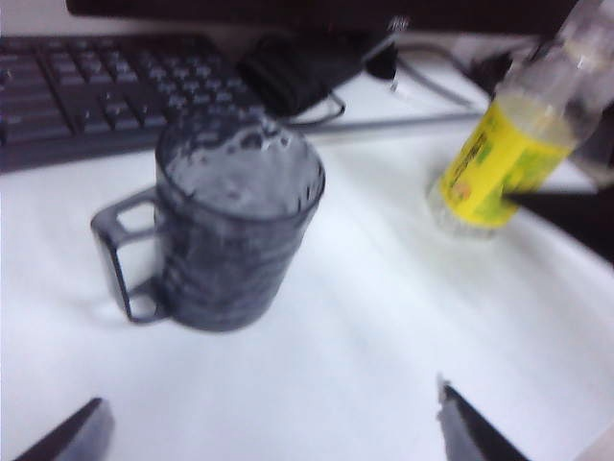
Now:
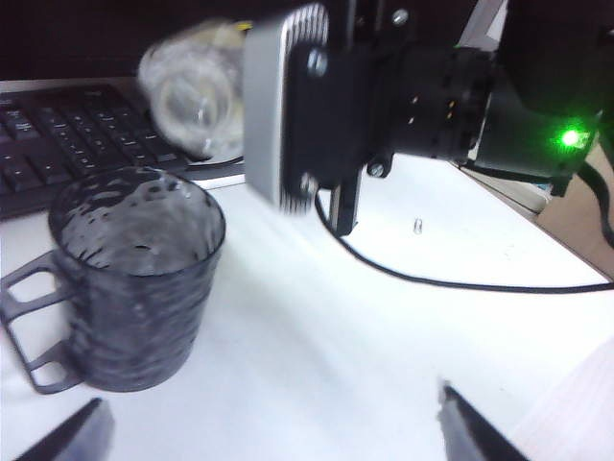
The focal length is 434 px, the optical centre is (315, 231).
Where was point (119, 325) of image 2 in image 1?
[213, 265]
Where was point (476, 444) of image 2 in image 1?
on the gripper
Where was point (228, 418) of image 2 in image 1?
[303, 371]
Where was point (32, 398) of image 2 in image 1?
[124, 326]
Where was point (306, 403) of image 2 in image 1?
[380, 369]
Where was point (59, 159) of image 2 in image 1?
[156, 103]
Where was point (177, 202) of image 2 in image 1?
[274, 150]
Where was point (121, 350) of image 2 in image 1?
[211, 290]
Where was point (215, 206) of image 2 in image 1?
[314, 159]
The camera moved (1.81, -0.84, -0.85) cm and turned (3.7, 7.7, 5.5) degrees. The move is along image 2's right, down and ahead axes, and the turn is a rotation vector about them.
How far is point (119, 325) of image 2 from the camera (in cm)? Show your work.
Same point in image 1: (213, 265)
Lens distortion: small
Corrected for the turn = (213, 265) rotated by (-3.7, -7.7, -5.5) degrees = (153, 308)
Shift in x = 153 - 119 = 34 px
Pixels from centre = 153 - 315 = -162 px
Depth = (focal length * move right - pixels from centre * move ahead) / shift = (434 * 1.81 - (-162) * (-0.85)) / 34 = (785.54 - 137.7) / 34 = 647.84 / 34 = 19.1 cm
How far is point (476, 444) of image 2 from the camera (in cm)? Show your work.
Same point in image 1: it moves with the camera, so can't triangulate
Depth by eye: about 7.7 cm
